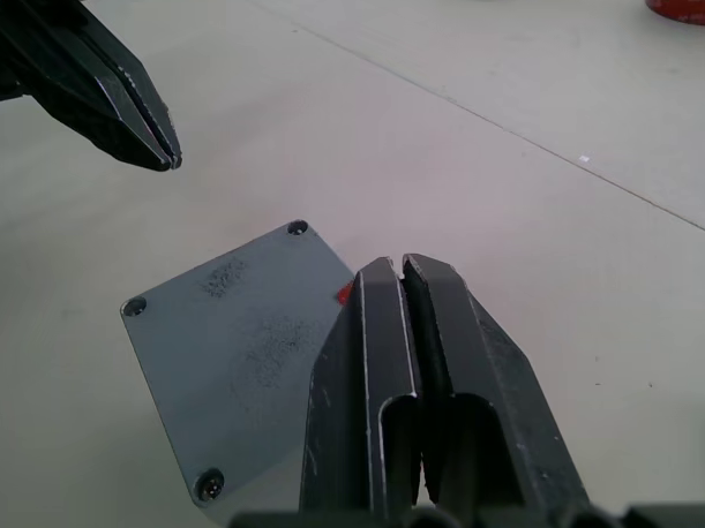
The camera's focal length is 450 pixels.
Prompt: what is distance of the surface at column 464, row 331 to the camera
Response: 6.7 cm

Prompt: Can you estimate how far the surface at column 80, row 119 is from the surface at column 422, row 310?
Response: 11.7 cm

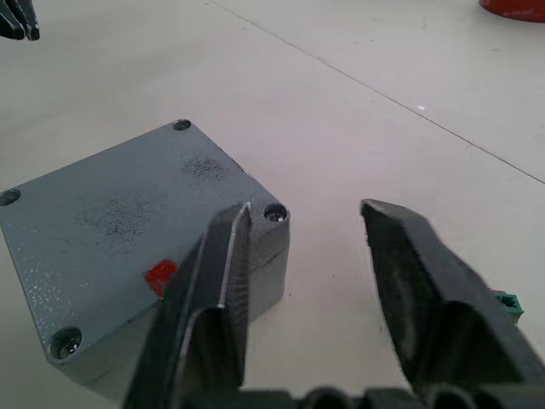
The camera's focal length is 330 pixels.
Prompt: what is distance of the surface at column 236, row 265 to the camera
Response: 7.6 cm

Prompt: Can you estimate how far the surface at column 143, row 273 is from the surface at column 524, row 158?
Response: 24.6 cm

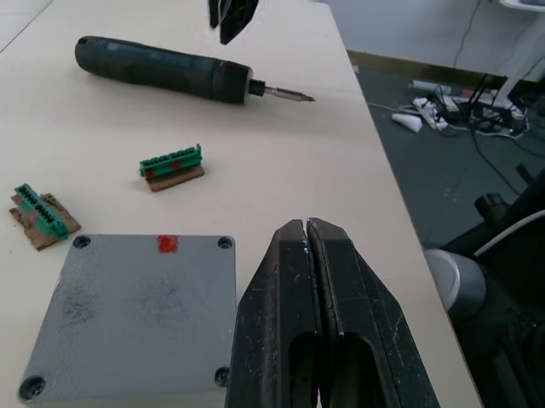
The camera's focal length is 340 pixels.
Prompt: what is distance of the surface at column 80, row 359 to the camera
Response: 11.0 cm

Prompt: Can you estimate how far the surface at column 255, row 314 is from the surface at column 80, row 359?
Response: 8.5 cm

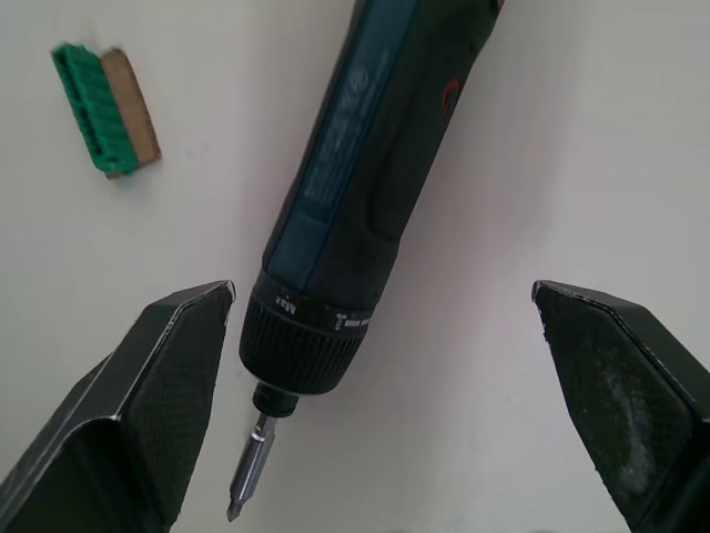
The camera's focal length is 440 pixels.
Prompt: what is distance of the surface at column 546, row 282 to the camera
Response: 9.9 cm

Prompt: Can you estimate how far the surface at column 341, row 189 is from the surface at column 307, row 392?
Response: 6.2 cm

